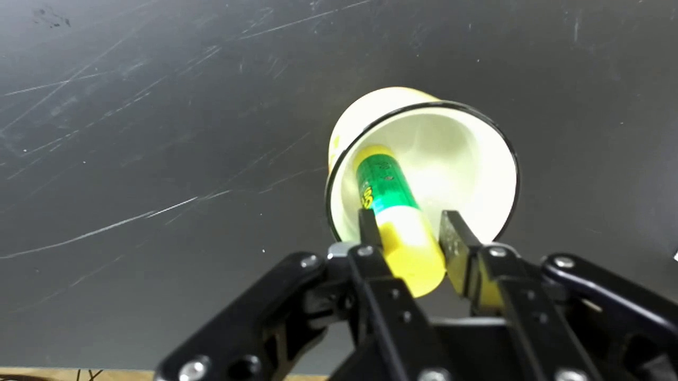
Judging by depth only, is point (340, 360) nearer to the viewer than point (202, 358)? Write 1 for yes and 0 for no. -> 0
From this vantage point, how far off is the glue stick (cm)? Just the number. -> 18
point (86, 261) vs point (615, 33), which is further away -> point (86, 261)
